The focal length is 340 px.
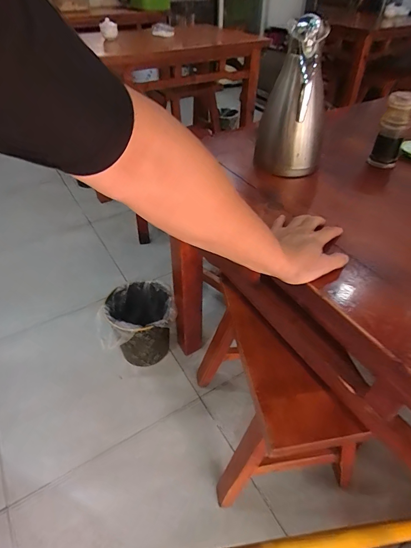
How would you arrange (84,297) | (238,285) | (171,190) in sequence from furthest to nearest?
(84,297) → (238,285) → (171,190)

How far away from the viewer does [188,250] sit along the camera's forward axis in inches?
34.33

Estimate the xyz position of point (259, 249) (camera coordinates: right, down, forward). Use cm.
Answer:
(6.7, -3.0, 42.3)

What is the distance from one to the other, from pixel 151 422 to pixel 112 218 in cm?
117.5

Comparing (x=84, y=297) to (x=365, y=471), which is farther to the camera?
(x=84, y=297)

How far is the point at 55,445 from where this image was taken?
1.032 m

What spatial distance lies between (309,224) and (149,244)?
1.254m

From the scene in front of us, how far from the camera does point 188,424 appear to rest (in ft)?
3.525

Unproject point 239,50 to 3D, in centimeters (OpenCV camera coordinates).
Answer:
(21.0, -137.0, 208.1)

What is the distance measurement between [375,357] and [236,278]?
31.2cm

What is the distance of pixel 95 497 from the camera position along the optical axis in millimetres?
930

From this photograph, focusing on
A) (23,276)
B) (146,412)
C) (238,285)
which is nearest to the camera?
(238,285)

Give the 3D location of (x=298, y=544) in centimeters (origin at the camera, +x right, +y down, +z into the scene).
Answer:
(14.2, 41.3, 51.8)

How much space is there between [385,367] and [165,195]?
12.85 inches

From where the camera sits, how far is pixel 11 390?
117.5 cm

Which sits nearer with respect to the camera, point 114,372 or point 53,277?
point 114,372

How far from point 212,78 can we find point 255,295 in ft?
6.237

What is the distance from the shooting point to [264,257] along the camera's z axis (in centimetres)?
43.4

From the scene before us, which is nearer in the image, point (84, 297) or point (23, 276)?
point (84, 297)

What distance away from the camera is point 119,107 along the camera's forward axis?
0.890 feet

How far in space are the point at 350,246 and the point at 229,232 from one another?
0.896 ft

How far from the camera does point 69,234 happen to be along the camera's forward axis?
1876 mm

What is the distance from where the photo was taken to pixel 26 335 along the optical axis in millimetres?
1423
